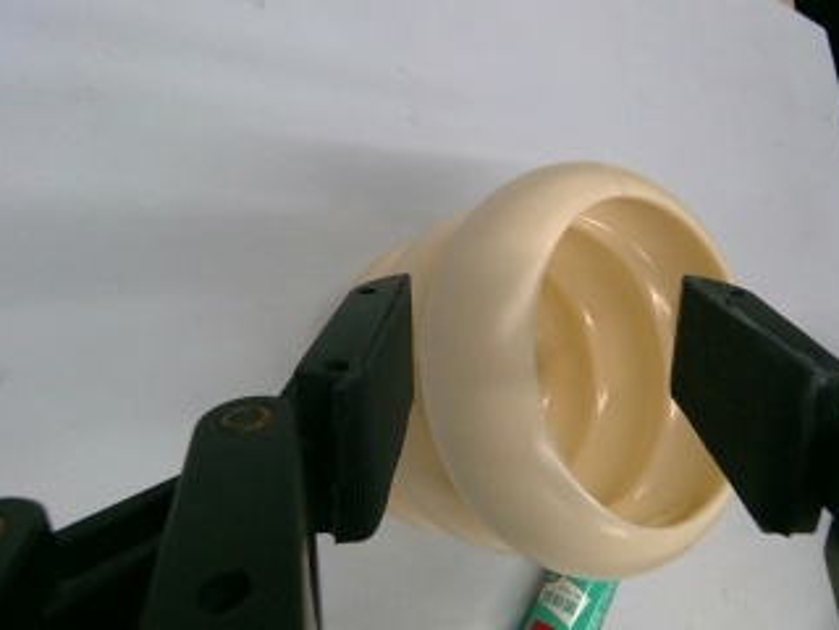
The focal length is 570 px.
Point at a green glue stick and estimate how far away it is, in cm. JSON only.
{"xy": [572, 599], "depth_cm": 20.5}
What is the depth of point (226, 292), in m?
0.17
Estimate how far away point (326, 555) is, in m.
0.18
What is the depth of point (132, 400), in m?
0.15
